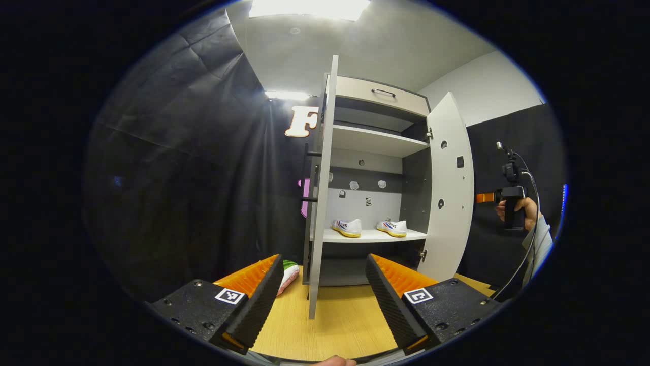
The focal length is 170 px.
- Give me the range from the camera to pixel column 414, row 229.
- Around 27.0 inches.
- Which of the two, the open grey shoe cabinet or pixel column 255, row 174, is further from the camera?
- Pixel column 255, row 174.
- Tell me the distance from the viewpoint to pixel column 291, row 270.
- Around 24.4 inches.
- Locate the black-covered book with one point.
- I can't see the black-covered book here.
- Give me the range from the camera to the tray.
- The camera can't see the tray from here.
